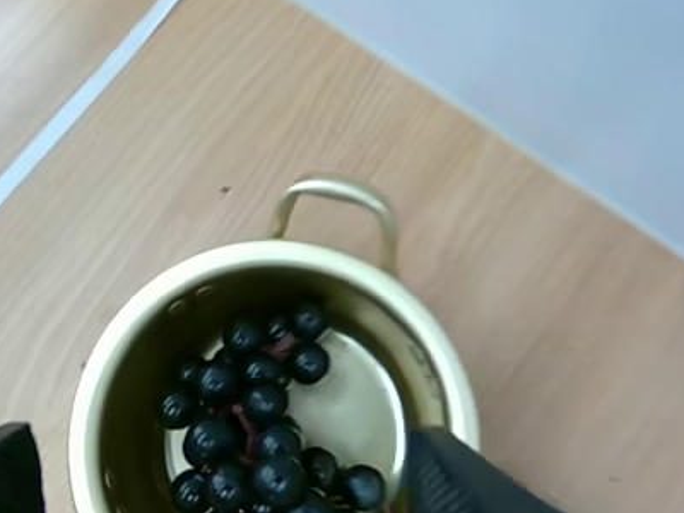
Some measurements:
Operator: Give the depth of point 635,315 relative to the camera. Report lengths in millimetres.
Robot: 349
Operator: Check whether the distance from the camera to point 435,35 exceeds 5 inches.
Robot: Yes
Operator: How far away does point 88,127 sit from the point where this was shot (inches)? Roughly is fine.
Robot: 15
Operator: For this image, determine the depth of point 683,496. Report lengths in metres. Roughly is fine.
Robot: 0.33
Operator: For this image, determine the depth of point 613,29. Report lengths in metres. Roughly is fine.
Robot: 0.26
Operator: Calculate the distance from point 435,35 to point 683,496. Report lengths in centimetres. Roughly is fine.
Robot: 26
